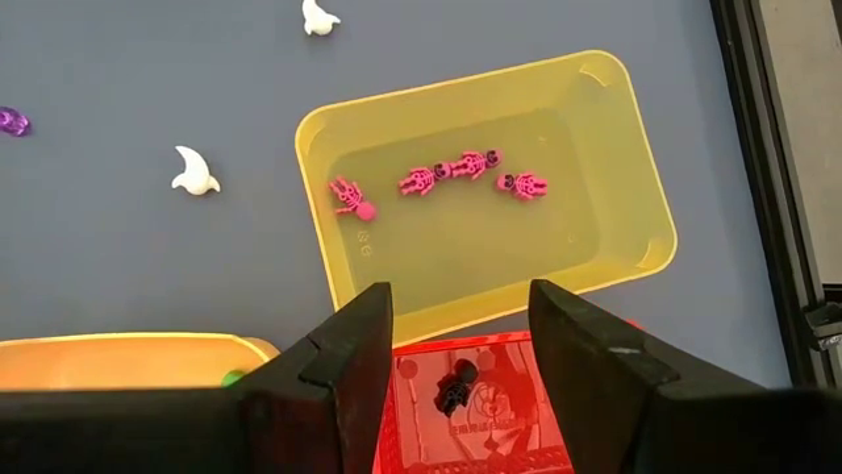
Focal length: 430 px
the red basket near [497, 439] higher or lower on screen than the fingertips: lower
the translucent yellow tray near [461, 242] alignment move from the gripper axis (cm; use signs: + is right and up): (+1.7, -4.8)
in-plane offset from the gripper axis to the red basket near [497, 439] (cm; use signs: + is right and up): (+4.0, -16.2)
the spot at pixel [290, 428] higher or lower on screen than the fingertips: lower
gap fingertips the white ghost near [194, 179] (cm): 22.0
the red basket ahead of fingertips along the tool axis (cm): 11.5
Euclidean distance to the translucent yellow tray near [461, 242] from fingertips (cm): 17.4
